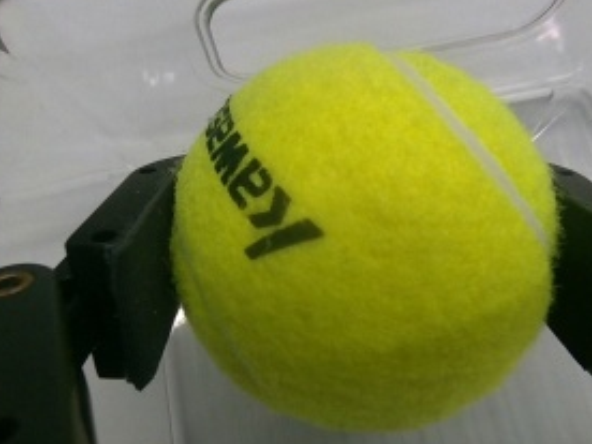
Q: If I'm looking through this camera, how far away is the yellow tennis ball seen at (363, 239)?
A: 0.049 meters
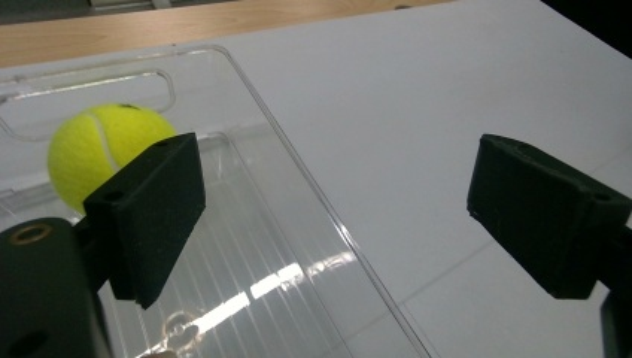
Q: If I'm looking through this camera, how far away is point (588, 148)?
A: 0.337 meters
